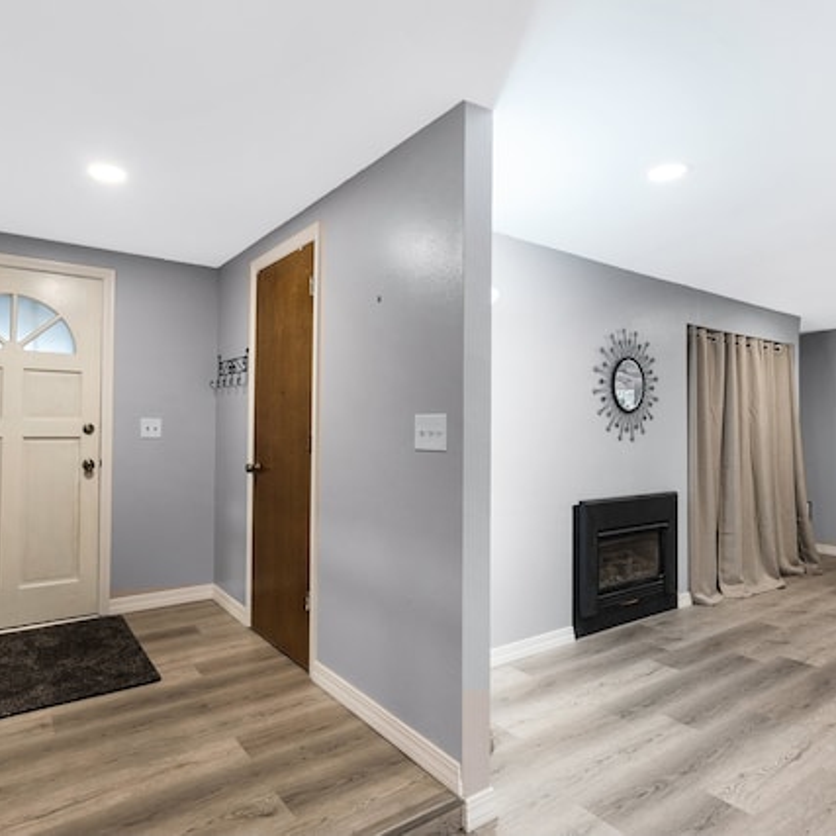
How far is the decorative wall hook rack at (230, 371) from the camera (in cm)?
365.8
